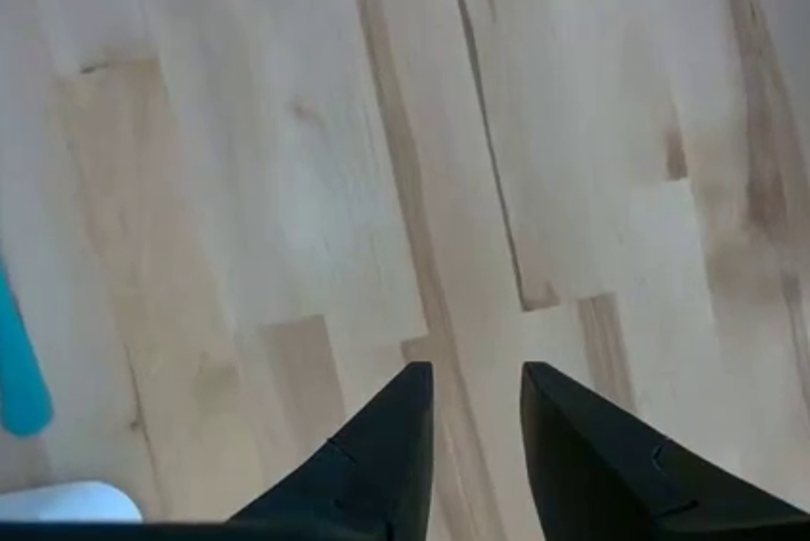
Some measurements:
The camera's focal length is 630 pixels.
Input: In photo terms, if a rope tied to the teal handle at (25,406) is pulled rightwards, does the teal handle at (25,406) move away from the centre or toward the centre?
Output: toward the centre
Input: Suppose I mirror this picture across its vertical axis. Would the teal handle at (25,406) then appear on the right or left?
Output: right
